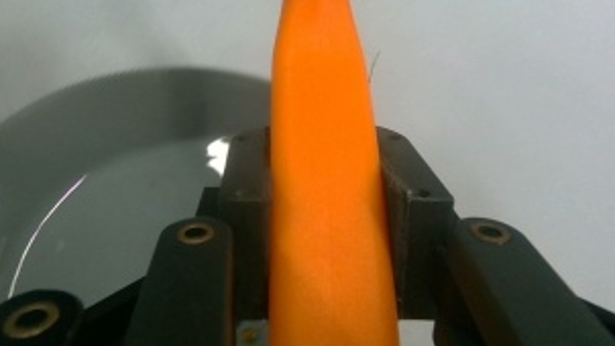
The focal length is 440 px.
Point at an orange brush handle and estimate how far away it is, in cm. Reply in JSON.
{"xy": [332, 316], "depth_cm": 7.2}
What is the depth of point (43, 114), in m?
0.19
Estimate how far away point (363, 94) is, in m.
0.10
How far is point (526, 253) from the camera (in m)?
0.07
